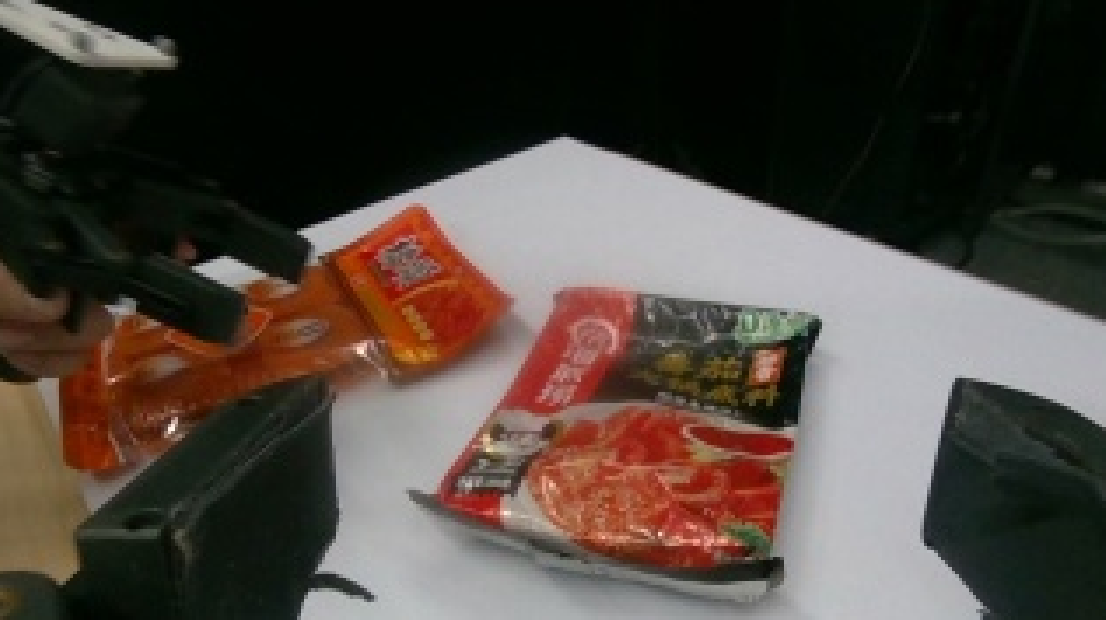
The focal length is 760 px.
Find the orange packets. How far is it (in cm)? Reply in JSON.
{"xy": [271, 327], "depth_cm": 46.6}
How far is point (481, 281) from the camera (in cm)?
50.0
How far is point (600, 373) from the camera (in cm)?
39.9
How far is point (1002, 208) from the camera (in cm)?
195.4
